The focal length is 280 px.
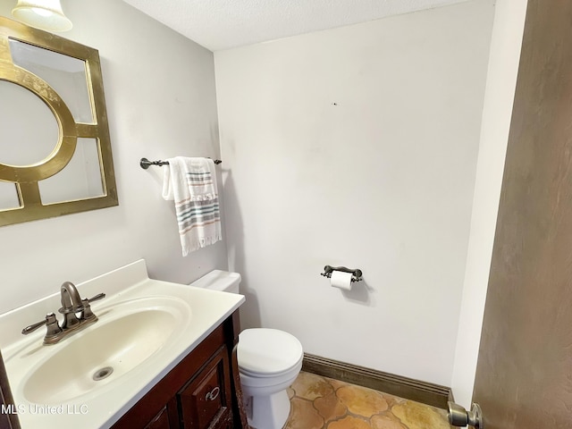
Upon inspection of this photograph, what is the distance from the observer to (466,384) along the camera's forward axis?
1283mm

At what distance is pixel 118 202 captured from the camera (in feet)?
4.09

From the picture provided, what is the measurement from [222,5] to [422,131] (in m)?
1.12

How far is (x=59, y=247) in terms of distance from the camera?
3.42 ft

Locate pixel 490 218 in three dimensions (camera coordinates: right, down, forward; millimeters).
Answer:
(817, 16, 1103)

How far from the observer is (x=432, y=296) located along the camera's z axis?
1540mm

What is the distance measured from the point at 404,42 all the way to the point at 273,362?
5.68 feet

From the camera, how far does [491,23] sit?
122 centimetres

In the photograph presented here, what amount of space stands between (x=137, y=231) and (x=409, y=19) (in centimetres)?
168

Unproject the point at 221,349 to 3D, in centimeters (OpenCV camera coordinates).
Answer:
(-25, 53, 108)

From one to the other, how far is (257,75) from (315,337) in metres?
1.74

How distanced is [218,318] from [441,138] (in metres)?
1.33

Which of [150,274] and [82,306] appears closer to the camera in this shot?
[82,306]

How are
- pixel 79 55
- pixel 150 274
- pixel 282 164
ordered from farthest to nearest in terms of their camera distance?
pixel 282 164
pixel 150 274
pixel 79 55

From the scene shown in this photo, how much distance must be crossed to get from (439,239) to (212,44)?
1713mm

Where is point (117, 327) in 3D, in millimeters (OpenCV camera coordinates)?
(-653, 438, 1067)

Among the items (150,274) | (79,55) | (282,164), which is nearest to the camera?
(79,55)

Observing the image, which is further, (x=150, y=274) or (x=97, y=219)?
(x=150, y=274)

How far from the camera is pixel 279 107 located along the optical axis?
5.41 feet

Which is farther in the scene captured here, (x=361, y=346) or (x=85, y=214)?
(x=361, y=346)

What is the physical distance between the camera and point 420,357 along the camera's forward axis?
1.65 metres

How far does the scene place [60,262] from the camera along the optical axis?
105cm

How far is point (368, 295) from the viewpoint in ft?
5.49
